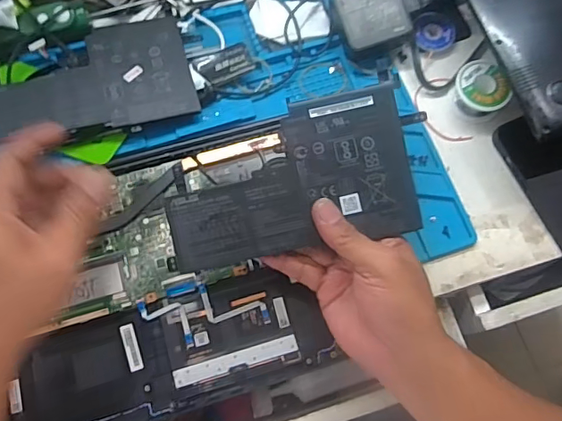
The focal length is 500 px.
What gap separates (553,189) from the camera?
0.756 meters

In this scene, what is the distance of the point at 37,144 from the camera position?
345mm

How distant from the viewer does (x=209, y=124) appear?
48.4cm

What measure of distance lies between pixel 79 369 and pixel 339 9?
15.98 inches

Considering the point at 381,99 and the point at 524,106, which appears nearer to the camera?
the point at 381,99

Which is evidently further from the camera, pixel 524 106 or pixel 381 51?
pixel 381 51

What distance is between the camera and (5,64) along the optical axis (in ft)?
1.545

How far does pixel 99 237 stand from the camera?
44.1 centimetres

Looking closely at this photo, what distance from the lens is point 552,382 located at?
1.134 metres

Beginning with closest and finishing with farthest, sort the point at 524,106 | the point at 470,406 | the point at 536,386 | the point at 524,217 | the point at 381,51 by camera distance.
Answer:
the point at 470,406, the point at 524,106, the point at 524,217, the point at 381,51, the point at 536,386

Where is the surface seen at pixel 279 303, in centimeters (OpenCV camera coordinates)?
(-0.2, 8.0, 42.9)

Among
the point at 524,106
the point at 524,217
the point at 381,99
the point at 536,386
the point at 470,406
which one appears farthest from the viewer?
the point at 536,386

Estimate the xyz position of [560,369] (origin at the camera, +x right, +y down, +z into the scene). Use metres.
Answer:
(0.635, 0.362, 1.131)

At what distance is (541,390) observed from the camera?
1.135 m

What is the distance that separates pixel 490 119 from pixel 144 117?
0.336 meters

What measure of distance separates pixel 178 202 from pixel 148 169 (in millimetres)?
102

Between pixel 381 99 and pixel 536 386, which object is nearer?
pixel 381 99

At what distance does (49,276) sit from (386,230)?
0.240 meters

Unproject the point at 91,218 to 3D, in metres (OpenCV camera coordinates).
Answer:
(-0.124, 0.006, 0.326)

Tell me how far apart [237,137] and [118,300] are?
183 mm

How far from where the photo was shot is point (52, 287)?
31.1 cm

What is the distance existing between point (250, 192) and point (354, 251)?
90 millimetres

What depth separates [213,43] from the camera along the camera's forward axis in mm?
506
